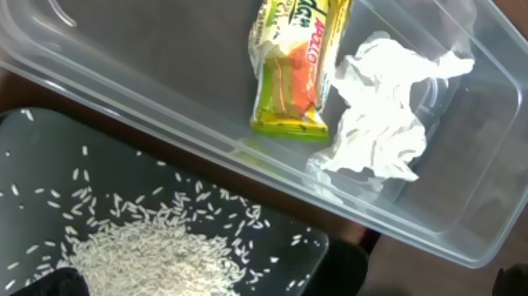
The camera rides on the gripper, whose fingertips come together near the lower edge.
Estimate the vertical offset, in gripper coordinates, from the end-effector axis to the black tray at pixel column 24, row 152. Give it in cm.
4.2 centimeters down
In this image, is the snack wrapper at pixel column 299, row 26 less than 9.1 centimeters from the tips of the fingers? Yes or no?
No
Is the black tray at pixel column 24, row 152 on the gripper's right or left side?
Left
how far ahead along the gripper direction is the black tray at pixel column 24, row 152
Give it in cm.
13.7 centimeters
